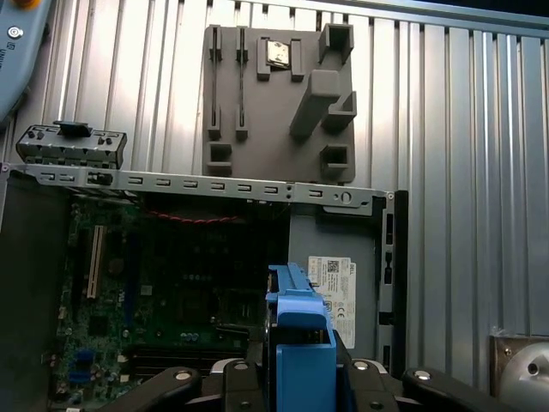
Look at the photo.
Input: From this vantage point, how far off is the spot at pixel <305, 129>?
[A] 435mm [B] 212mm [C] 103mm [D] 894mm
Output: [A]
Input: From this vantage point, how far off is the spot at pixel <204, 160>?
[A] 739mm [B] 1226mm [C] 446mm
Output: [C]
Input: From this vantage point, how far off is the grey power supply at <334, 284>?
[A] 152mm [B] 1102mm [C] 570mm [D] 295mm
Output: [D]
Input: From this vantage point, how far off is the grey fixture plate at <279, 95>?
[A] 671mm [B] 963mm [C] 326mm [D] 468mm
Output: [D]
